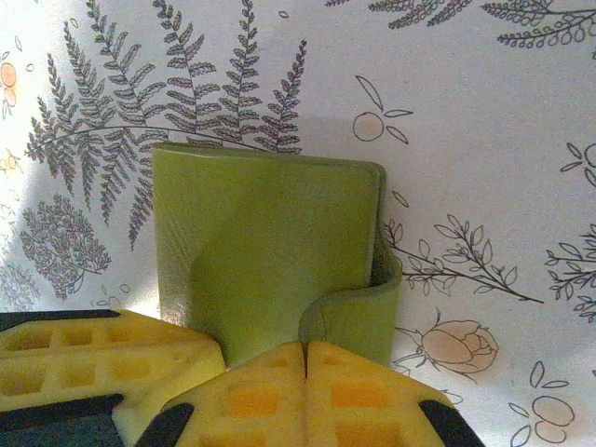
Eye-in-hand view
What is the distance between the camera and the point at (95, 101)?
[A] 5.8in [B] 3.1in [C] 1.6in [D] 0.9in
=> A
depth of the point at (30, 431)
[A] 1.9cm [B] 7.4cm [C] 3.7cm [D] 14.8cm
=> B
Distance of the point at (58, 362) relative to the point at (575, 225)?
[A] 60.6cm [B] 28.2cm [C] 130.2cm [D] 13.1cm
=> D
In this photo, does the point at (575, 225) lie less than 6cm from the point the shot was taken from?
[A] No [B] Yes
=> A
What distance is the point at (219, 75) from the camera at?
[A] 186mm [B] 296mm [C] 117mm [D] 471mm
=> C
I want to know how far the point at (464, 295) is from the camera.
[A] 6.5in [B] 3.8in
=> B
